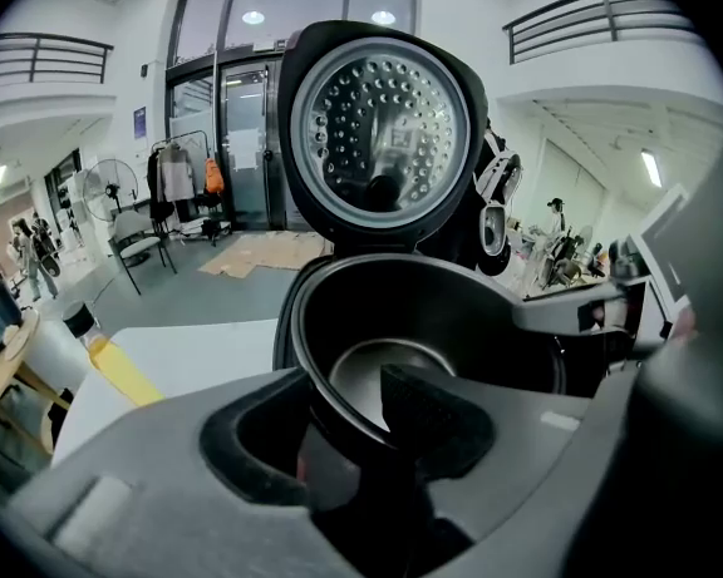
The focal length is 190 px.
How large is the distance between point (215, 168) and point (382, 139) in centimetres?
264.5

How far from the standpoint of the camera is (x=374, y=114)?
0.16 m

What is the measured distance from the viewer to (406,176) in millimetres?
223

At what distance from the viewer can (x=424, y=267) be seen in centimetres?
18.1

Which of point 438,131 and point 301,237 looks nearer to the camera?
point 438,131

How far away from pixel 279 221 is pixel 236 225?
715 mm

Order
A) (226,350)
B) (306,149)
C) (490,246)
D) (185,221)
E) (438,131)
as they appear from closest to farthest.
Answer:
(306,149), (438,131), (226,350), (490,246), (185,221)

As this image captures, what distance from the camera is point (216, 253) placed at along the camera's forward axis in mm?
1915

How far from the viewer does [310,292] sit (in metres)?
0.14

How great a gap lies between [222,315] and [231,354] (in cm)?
111.1

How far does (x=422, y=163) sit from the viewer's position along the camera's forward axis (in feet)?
0.71

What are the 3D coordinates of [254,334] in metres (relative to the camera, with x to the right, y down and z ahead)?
(-0.304, 0.134, 0.488)

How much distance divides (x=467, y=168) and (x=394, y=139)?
0.377 ft

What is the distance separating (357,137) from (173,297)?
202.9 cm

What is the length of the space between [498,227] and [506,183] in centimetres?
37.6

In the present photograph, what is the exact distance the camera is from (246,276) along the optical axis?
1.67 m

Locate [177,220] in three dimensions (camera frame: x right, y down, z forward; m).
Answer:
(-2.891, -1.061, 2.084)

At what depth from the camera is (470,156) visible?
0.692 ft

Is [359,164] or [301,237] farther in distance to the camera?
[301,237]

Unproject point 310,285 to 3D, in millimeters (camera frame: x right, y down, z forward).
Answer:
(-39, -3, 141)

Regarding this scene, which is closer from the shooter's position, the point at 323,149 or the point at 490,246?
the point at 323,149

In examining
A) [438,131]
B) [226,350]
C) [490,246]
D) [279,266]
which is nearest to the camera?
[438,131]

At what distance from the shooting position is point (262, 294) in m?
1.51
